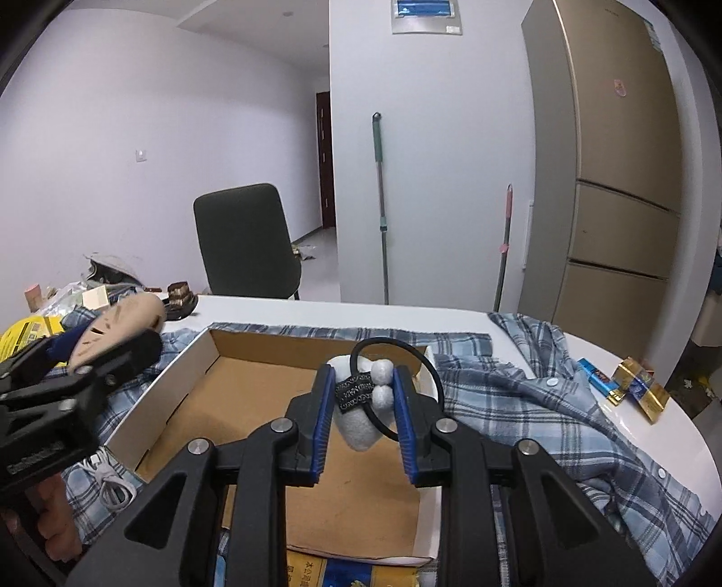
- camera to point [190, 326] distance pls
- The estimated depth of point [190, 326] from the camera is 373 mm.
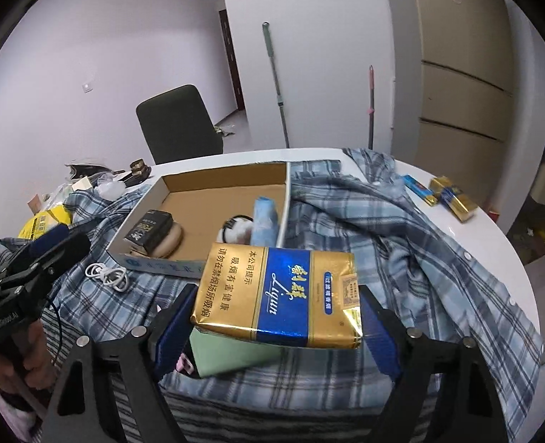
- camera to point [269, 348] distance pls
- The estimated depth of point [269, 348] from the camera is 160 mm.
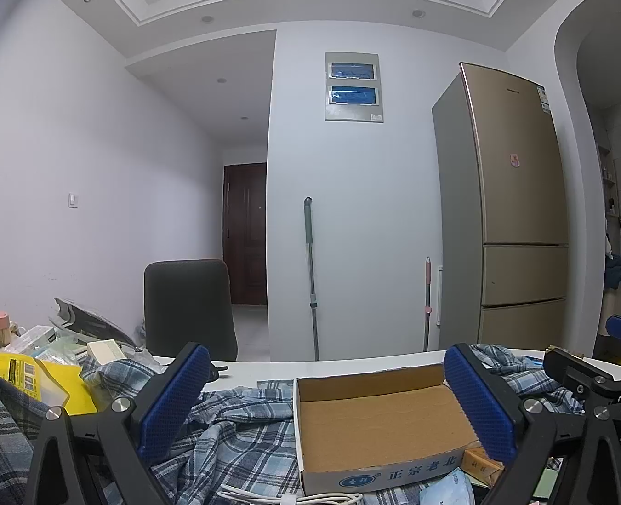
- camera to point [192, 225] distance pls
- The estimated depth of point [192, 225] from the camera is 3156 mm.
